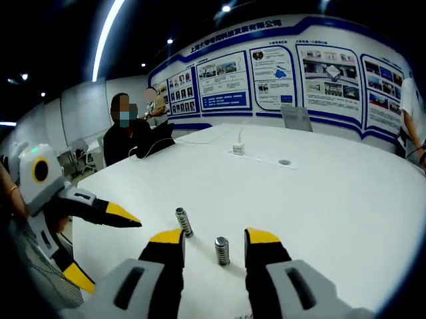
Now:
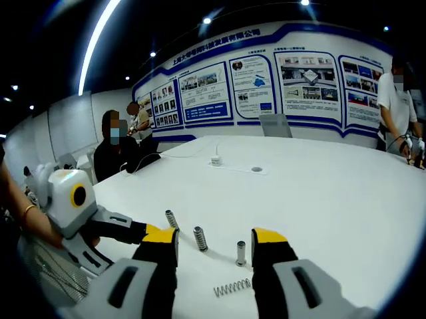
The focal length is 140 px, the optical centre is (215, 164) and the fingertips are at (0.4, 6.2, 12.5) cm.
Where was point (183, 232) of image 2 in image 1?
[194, 234]
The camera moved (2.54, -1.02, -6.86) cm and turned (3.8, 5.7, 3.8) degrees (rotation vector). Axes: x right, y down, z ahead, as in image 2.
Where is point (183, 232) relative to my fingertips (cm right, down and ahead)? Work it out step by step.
Match in image 1: (194, 234)
Lens distortion: small
Without the rotation = (194, 234) rotated by (-3.8, -5.7, -3.8) degrees = (184, 249)
Shift in y = 249 - 232 = 17 px
Pixels from centre = 249 - 164 = 85 px
Depth = (focal length * move down - pixels from centre * move ahead) / shift = (140 * (-1.02) - 85 * (-6.86)) / 17 = (-142.8 - (-583.1)) / 17 = 440.3 / 17 = 25.9 cm
Right of the camera ~ -6.6 cm
Down from the camera ~ 14.0 cm
Offset = (right, down, depth) - fingertips = (-6.6, 14.0, 25.9) - (0.4, 6.2, 12.5) = (-7.0, 7.8, 13.4) cm
Would closing now pinch that exact spot? no
